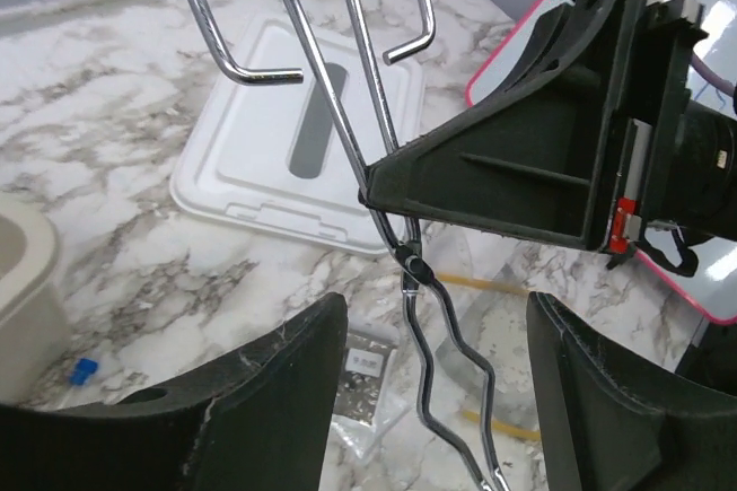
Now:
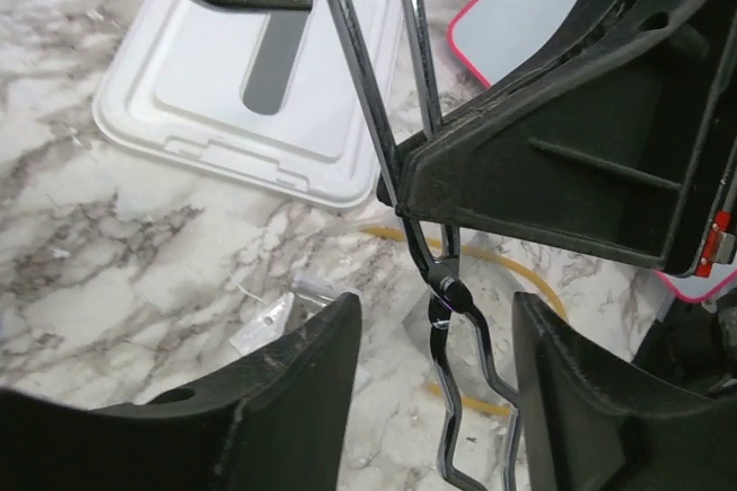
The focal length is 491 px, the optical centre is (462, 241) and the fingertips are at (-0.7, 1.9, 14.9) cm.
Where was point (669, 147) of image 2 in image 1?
[585, 155]
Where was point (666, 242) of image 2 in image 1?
[584, 225]
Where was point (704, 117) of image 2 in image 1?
[601, 129]
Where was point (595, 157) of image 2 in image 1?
[517, 164]
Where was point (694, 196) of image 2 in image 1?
[602, 189]
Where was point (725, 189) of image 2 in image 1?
[622, 180]
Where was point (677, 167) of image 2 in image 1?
[589, 168]
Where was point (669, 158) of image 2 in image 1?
[584, 163]
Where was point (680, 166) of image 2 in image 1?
[590, 167]
